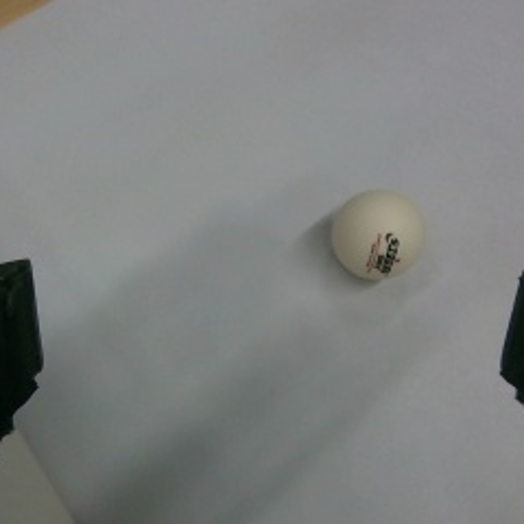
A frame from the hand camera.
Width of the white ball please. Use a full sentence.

Width-wise, the white ball comes in at 4 centimetres.

